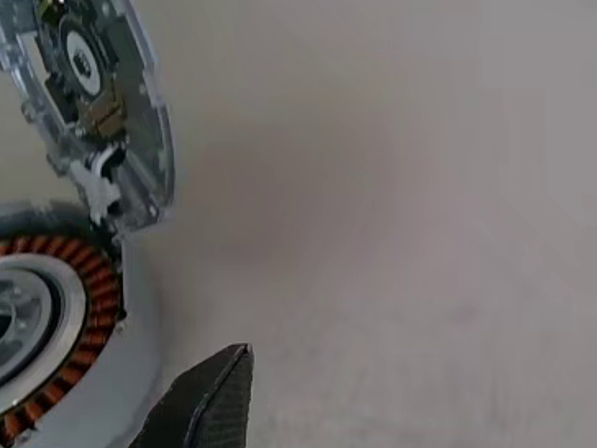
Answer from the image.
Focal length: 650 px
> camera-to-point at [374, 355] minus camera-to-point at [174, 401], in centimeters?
9.0cm, approximately.
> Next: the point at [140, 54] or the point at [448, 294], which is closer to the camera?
Should be the point at [140, 54].
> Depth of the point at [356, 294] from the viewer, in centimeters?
It's about 19.0cm away.
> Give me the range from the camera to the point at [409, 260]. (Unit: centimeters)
19.5cm or so.
